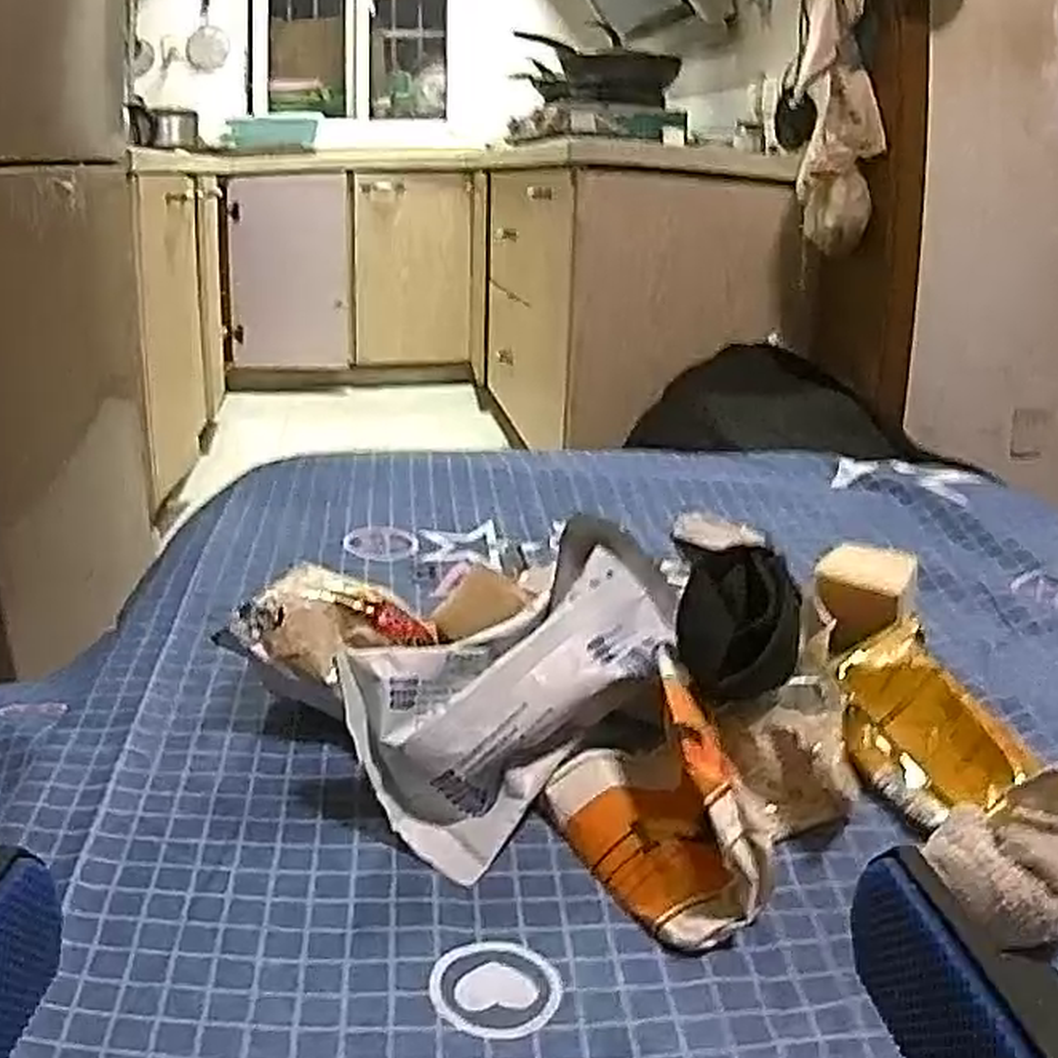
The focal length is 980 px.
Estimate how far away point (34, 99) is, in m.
0.910
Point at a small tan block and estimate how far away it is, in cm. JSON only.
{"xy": [863, 577], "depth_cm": 41.3}
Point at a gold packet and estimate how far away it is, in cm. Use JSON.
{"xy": [924, 731], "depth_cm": 32.7}
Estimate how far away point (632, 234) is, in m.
1.742
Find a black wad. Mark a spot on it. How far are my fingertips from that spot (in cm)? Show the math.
Where the fingertips would meet: pixel (454, 832), depth ≈ 13.1 cm
Black wad: pixel (740, 608), depth ≈ 31.5 cm
Forward = object depth - fingertip depth = 31.5 - 13.1 = 18.4 cm
Right of the fingertips ≈ 9.4 cm
Down from the fingertips ≈ -2.4 cm
Straight-line distance = sqrt(forward^2 + right^2 + down^2) = sqrt(18.4^2 + 9.4^2 + (-2.4)^2) = 20.8 cm
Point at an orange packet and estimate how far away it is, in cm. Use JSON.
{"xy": [648, 841], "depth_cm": 29.8}
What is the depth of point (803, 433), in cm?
149.6
